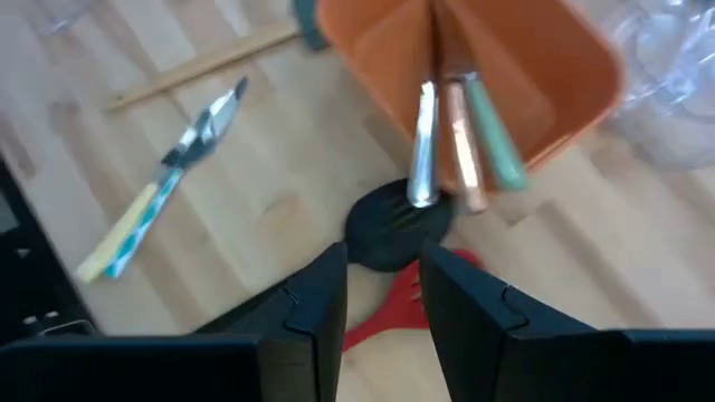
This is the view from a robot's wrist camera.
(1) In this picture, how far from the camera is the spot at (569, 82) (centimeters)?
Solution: 28.3
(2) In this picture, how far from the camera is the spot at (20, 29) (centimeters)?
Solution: 39.7
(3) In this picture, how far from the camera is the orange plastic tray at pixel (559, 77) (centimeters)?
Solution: 29.1
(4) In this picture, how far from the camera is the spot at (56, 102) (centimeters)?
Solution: 38.0
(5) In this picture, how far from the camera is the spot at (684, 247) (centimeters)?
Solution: 29.3
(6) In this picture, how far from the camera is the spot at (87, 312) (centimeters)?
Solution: 34.5
